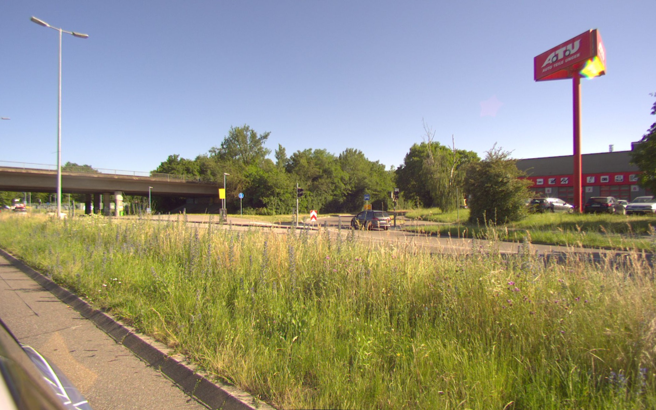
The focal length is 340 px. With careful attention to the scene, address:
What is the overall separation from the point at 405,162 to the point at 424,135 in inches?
1236

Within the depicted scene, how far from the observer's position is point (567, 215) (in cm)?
2534

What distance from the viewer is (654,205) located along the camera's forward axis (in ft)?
75.2

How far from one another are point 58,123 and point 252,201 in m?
46.7

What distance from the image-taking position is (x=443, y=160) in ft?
126

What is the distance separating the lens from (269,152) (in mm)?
67648

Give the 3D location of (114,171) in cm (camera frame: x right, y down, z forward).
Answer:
(-3322, -497, 5436)

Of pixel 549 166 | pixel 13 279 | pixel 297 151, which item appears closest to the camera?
pixel 13 279

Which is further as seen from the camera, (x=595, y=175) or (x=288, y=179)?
(x=288, y=179)

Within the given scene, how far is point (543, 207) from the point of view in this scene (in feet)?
93.4

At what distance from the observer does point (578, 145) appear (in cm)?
2804

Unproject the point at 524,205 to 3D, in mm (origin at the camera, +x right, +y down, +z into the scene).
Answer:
(15401, 87, 26024)

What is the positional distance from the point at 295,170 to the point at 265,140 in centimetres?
948

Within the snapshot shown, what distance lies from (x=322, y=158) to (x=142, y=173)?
35.3m

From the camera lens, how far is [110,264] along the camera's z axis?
6623mm

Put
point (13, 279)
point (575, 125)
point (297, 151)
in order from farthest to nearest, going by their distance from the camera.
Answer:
point (297, 151), point (575, 125), point (13, 279)

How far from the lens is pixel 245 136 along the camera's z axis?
65.5 metres

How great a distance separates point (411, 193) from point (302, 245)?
63.5 m

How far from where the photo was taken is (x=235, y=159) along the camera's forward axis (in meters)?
68.0

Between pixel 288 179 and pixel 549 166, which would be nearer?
pixel 549 166

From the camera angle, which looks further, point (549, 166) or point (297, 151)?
point (297, 151)

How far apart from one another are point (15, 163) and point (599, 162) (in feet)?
253

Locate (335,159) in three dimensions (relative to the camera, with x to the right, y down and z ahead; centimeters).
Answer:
(275, -964, 7658)
